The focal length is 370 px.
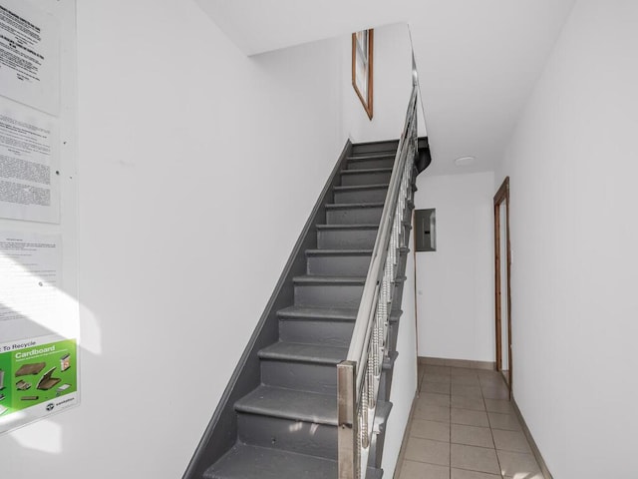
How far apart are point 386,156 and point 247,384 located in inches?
114

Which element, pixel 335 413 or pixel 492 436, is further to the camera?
pixel 492 436

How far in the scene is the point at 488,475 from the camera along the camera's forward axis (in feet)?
8.91

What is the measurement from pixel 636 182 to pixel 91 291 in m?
1.92

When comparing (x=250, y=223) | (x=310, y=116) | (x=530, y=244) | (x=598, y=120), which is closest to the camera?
(x=598, y=120)

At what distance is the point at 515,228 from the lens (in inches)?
138

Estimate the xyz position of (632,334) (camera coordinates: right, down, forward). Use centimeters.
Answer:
(110, 33, 129)

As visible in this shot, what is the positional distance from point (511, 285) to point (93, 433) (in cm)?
376

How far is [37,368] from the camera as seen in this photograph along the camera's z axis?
108 cm

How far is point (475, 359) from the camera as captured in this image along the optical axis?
5.20 metres

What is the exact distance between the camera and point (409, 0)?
1746 millimetres

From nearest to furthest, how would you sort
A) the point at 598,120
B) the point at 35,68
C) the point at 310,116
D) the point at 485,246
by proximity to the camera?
the point at 35,68, the point at 598,120, the point at 310,116, the point at 485,246

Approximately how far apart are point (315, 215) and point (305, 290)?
2.70 ft

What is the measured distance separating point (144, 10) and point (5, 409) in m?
1.51

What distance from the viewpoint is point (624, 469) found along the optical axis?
4.47 feet

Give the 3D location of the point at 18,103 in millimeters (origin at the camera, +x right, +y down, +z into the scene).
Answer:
(-868, -393, 1062)

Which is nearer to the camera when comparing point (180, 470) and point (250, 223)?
point (180, 470)

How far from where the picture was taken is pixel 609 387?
1.48 m

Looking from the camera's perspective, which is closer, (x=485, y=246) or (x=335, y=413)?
(x=335, y=413)

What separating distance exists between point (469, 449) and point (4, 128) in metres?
3.62

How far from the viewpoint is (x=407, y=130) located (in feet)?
9.87

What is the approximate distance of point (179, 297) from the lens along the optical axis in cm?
172

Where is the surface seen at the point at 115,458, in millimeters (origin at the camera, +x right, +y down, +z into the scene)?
(-751, 806, 1355)
